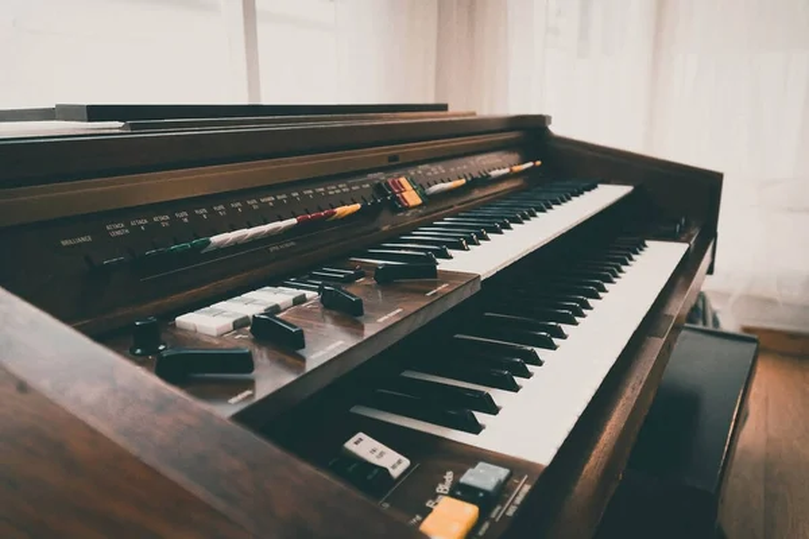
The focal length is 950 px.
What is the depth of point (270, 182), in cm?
68.4
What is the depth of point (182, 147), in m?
0.616
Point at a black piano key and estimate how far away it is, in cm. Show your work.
Position in the image: (422, 410)
Edges: (362, 396), (482, 426)
Apparent size = √((482 − 362)² + (426 − 396)²) = 124 px
Real size ≈ 7.6 cm
Depth = focal length × real size / apparent size = 950 × 7.6 / 124 = 58.2 cm
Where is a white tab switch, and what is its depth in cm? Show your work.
Position in the image: (376, 454)
Edges: (348, 441), (406, 468)
Apparent size = √((406 − 348)² + (468 − 441)²) = 64 px
Real size ≈ 3.4 cm
Depth = focal length × real size / apparent size = 950 × 3.4 / 64 = 50.5 cm
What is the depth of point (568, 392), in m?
0.611
